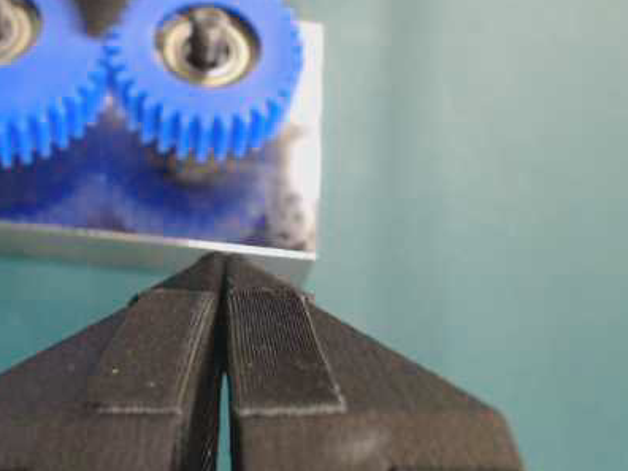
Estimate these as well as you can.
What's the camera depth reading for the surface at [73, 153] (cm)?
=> Roughly 34.5 cm.
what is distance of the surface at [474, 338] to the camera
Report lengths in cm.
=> Roughly 36.3 cm from the viewpoint.
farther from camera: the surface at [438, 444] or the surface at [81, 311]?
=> My answer is the surface at [81, 311].
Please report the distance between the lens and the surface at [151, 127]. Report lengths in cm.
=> It's 31.1 cm away.
